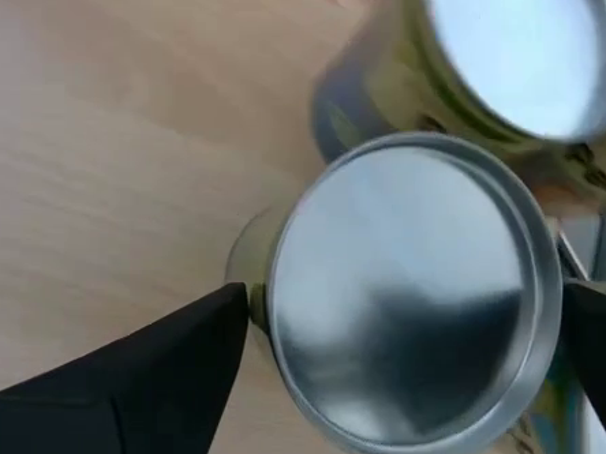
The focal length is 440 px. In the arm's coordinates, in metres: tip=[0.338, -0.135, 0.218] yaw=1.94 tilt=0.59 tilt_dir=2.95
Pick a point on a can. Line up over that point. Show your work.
Can: pixel (403, 296)
Spot straight below the gripper: (409, 298)
Gap right in the image: about -0.003 m
Gap up in the image: about 0.000 m
Image right, in the arm's axes = (cos(yaw), sin(yaw)) = (cos(1.94), sin(1.94)) = (-0.361, 0.933)
Image up, in the arm's axes = (-sin(yaw), cos(yaw)) = (-0.933, -0.361)
Move = gap right * image right + gap up * image up = -0.003 * (-0.361, 0.933) + 0.000 * (-0.933, -0.361) = (0.001, -0.003) m
New position = tip + move = (0.338, -0.135) + (0.001, -0.003) = (0.339, -0.138) m
Length of the move = sqrt(0.001^2 + (-0.003)^2) = 0.003 m
Lined up to begin with (within 0.02 m)? 0.003 < 0.02, so yes
